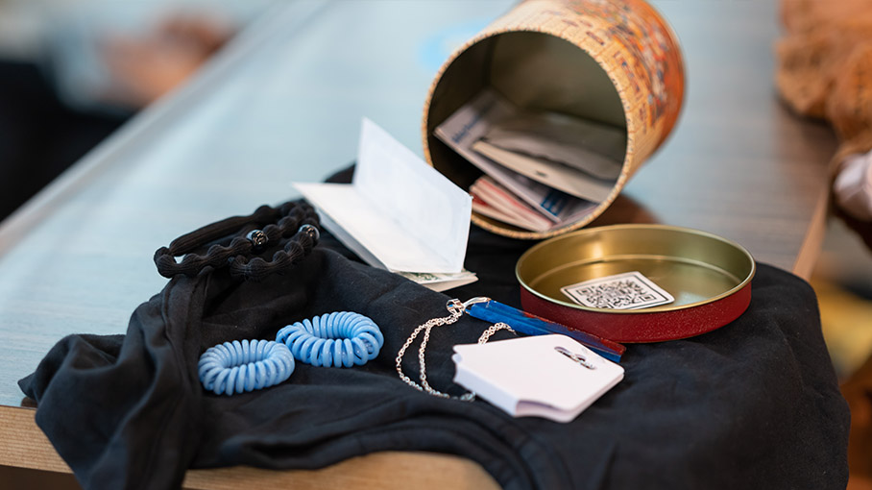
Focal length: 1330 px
(1) what is distance of the blue coiled hair tie at (x=333, y=339) to the camera
A) 86.6 cm B) 58.4 cm C) 39.4 cm
Solution: B) 58.4 cm
(2) How far away does the silver chain necklace at (x=422, y=361) sit from the point where this was shot?
A) 39.6 cm B) 27.8 cm C) 56.4 cm
Solution: C) 56.4 cm
(3) please estimate depth for the white folded paper card at (x=396, y=208)
A) 33.2 cm B) 16.3 cm C) 8.0 cm D) 67.6 cm
Solution: D) 67.6 cm
(4) Calculate the distance from the white folded paper card at (x=396, y=208) to the silver chain necklace at (x=422, y=361).
A) 13.3 cm B) 3.3 cm C) 26.7 cm D) 6.7 cm
Solution: A) 13.3 cm
(5) Tell me the distance from the camera to the surface at (x=755, y=386).
A) 206.2 cm B) 54.7 cm C) 132.4 cm D) 85.1 cm
Solution: B) 54.7 cm
